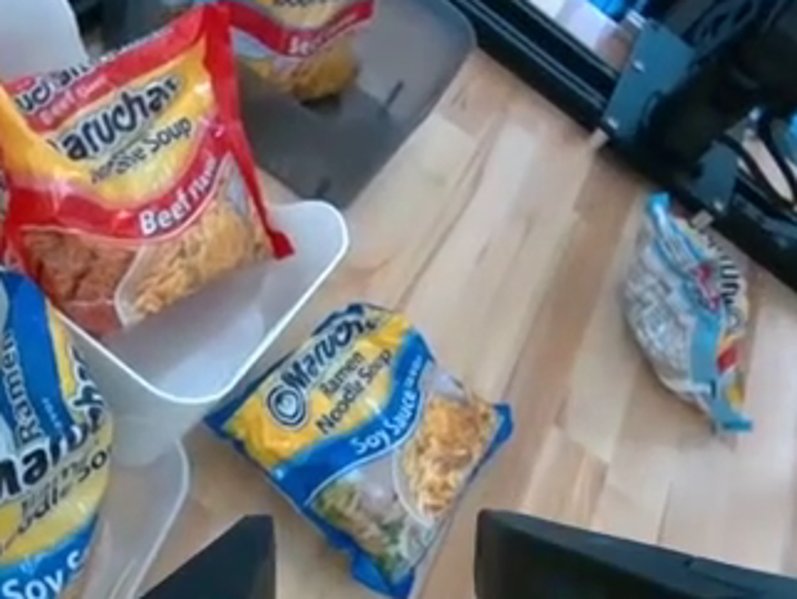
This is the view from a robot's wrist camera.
### Can you tell me whether the gripper should move up or down in the image to get away from the red-trimmed packet located at (135, 205)?
[a] down [b] up
[a]

### The red-trimmed packet located at (135, 205) is the destination. Which way should the blue packet located at (368, 433) be pushed: left or right?
[a] right [b] left
[b]

### With the gripper not moving, is it right or left that the white bin located at (170, 366) must go in the image to align with it?
[a] left [b] right
[b]

### In the image, should the red-trimmed packet located at (135, 205) move up or down to reach the blue packet located at (368, 433)?
[a] up [b] down
[b]

### On screen, must the red-trimmed packet located at (135, 205) move down or up to reach the white bin located at (170, 366)?
[a] down [b] up
[a]

